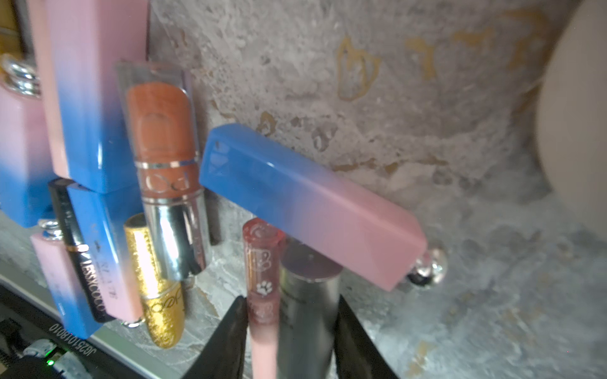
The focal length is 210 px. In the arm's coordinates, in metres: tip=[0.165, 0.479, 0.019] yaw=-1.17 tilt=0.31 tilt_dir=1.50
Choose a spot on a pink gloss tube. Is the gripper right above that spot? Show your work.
Pink gloss tube: pixel (266, 257)
Spot straight below the gripper: (294, 308)
Error right in the image ≈ -0.007 m
Error up in the image ≈ 0.032 m
Image right, in the arm's axes = (cos(yaw), sin(yaw)) = (cos(-1.17), sin(-1.17)) = (0.390, -0.921)
Image up, in the arm's axes = (-sin(yaw), cos(yaw)) = (0.921, 0.390)
Move = error right × image right + error up × image up = -0.007 × (0.390, -0.921) + 0.032 × (0.921, 0.390) = (0.027, 0.019) m
New position = tip + move = (0.165, 0.479) + (0.027, 0.019) = (0.192, 0.498) m
Length of the move = √(0.027² + 0.019²) = 0.033 m
Lined up (within 0.02 m)? 0.033 ≥ 0.02, so no
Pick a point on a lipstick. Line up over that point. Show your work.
Lipstick: pixel (161, 294)
Spot straight below the gripper: (294, 308)
Error right in the image ≈ -0.062 m
Error up in the image ≈ 0.001 m
Image right, in the arm's axes = (cos(yaw), sin(yaw)) = (cos(-1.17), sin(-1.17)) = (0.390, -0.921)
Image up, in the arm's axes = (-sin(yaw), cos(yaw)) = (0.921, 0.390)
Move = error right × image right + error up × image up = -0.062 × (0.390, -0.921) + 0.001 × (0.921, 0.390) = (-0.023, 0.057) m
New position = tip + move = (0.165, 0.479) + (-0.023, 0.057) = (0.142, 0.536) m
Length of the move = √((-0.023)² + 0.057²) = 0.061 m
Lined up to begin with (within 0.02 m)? 0.061 ≥ 0.02, so no
